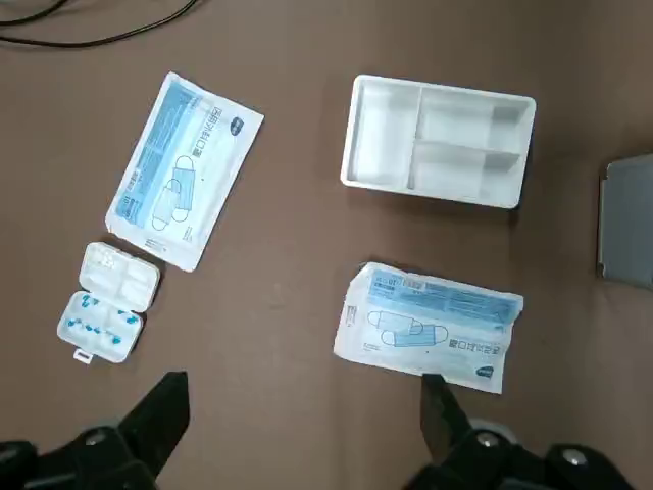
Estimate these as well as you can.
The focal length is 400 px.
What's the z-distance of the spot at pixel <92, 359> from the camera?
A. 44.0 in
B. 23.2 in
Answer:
B.
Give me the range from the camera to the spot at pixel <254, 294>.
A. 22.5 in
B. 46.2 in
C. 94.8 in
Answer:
A.
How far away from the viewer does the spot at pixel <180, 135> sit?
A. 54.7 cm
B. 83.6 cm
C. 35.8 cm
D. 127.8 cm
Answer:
A.
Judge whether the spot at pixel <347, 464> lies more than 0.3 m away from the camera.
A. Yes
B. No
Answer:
A.
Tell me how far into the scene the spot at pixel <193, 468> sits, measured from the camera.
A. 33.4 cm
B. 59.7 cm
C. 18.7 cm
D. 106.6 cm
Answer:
B.
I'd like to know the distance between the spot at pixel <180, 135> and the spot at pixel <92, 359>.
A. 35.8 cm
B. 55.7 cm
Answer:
A.
